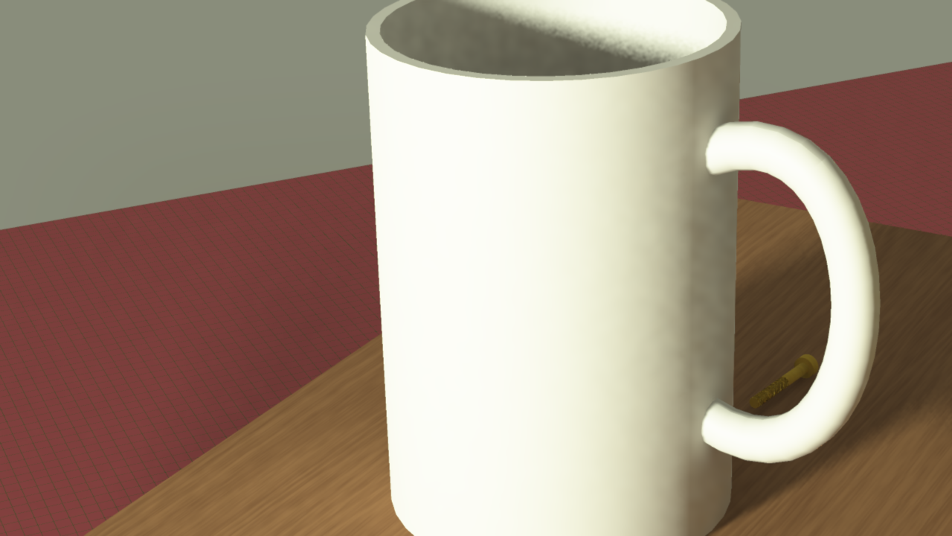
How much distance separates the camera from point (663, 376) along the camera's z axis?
417 millimetres

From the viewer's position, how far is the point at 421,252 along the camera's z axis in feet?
1.355

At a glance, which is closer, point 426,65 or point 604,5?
point 426,65

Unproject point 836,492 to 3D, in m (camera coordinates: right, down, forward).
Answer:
(0.083, 0.052, 0.459)

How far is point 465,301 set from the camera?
16.13 inches

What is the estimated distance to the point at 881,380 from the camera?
510 millimetres

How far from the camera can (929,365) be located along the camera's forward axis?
0.518 meters

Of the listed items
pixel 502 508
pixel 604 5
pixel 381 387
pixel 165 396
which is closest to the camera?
pixel 502 508

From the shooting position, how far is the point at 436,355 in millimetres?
420

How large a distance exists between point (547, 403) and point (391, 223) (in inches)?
1.98

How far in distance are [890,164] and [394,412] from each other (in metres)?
4.971

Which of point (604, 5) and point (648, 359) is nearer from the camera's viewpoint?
point (648, 359)

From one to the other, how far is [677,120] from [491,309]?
5.4cm

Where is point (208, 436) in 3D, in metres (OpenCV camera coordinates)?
(-0.535, 0.337, 3.985)

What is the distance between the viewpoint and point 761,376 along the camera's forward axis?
1.689 ft

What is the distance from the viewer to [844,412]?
16.19 inches

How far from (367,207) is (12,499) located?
1.582 metres
